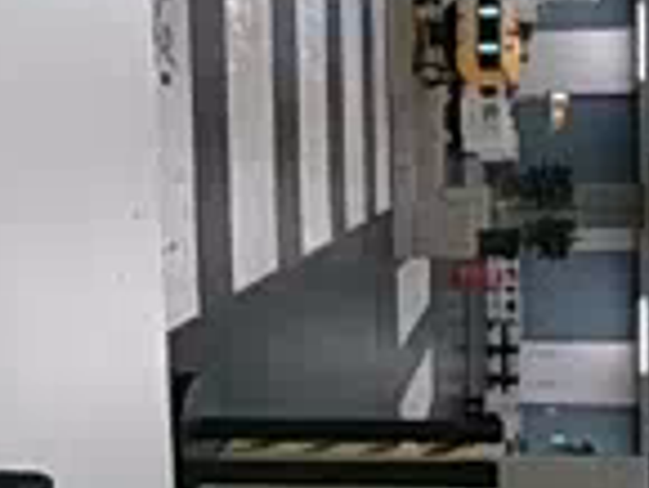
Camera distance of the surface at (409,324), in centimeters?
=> 728.8 centimeters
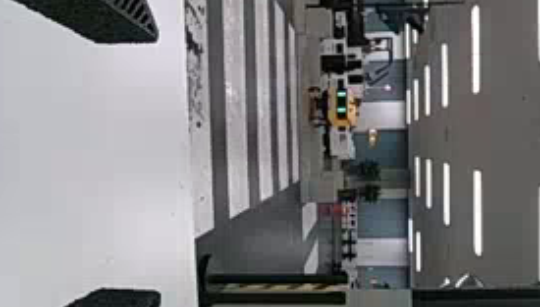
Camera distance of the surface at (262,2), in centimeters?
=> 435.9 centimeters
